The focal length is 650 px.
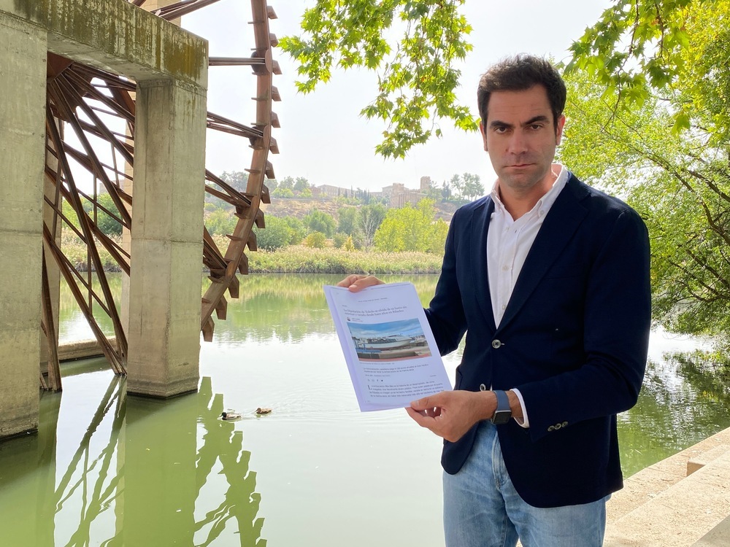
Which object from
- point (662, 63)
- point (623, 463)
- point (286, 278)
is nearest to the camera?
point (662, 63)

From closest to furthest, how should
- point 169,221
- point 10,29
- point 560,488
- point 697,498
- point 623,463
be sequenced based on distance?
point 560,488 < point 697,498 < point 10,29 < point 623,463 < point 169,221

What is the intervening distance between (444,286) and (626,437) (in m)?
6.42

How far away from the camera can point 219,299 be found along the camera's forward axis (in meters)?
11.2

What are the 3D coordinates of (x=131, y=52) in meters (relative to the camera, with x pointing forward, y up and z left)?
(7.16, 2.42, 2.55)

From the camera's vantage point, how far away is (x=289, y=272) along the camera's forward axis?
4119cm

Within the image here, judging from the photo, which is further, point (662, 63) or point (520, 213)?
point (662, 63)

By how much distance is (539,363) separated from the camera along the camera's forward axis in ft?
5.42

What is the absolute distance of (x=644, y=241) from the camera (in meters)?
1.59

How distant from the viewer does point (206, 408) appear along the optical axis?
305 inches

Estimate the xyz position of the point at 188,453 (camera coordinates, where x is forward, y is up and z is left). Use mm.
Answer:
(6250, -1720, 1685)

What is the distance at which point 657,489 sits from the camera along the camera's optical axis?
454 cm

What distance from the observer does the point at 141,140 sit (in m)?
7.93

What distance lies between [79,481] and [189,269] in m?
3.14

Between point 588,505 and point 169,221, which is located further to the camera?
point 169,221

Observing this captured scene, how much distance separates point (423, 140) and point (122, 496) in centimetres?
400

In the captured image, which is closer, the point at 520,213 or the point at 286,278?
the point at 520,213

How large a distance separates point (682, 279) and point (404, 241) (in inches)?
2290

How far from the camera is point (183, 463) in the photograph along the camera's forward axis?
19.5 feet

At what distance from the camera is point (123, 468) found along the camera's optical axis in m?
5.78

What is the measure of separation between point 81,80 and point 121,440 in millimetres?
5362

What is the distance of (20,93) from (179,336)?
10.9 feet

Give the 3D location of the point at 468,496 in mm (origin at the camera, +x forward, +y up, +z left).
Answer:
(1783, -608, -282)
